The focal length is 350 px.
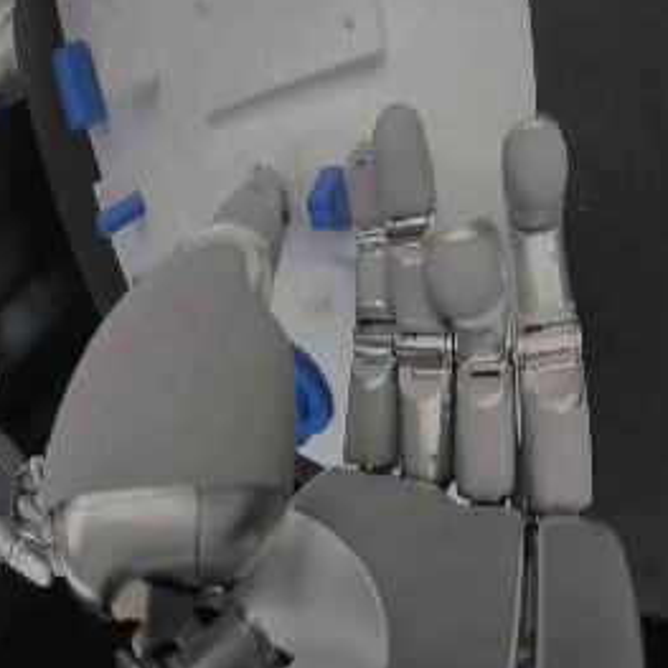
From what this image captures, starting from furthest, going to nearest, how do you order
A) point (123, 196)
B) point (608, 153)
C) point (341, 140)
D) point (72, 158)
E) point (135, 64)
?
point (72, 158) → point (123, 196) → point (135, 64) → point (341, 140) → point (608, 153)

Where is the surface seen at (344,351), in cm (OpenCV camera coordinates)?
(0.5, 0.8, 19.0)

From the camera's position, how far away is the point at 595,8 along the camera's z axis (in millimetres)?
66

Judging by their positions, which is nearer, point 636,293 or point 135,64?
point 636,293

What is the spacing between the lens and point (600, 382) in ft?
0.409

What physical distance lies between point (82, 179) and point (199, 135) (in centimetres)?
32.6

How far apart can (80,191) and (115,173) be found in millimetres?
210

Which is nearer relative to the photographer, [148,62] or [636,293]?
[636,293]

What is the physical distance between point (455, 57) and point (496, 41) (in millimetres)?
14

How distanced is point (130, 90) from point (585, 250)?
0.827ft

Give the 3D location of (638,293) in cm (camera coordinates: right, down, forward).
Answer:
(11.4, -0.8, 9.9)

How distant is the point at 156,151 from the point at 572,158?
0.243 meters

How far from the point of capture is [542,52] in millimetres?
83

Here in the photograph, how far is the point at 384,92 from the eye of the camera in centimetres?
11.3

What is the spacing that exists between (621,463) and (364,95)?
7.29 inches

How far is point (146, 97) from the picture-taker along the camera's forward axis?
0.192 metres

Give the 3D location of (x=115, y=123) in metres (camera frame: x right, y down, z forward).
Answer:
(-0.185, -0.135, 0.232)

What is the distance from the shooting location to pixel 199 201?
0.664 feet

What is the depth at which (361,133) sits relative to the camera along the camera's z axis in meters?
0.115

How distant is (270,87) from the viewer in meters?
0.127

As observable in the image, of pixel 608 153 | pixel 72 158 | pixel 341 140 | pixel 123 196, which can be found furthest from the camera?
pixel 72 158

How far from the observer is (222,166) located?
0.176 meters

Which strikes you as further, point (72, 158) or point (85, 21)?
point (72, 158)
